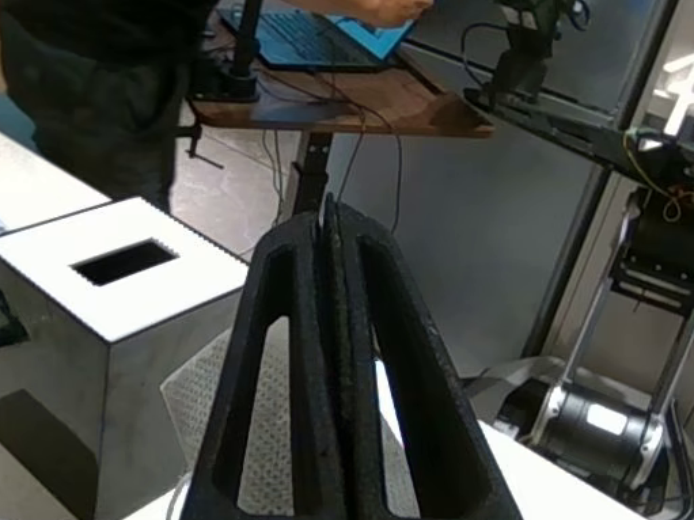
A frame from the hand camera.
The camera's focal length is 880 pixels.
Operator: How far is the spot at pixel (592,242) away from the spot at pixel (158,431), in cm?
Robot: 123
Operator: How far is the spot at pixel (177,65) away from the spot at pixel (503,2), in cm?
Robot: 47
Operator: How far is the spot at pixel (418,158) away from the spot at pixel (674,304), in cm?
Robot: 61
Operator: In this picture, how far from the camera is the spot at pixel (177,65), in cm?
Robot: 124
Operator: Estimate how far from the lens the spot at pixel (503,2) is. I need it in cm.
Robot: 127
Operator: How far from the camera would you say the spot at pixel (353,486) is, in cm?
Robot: 9
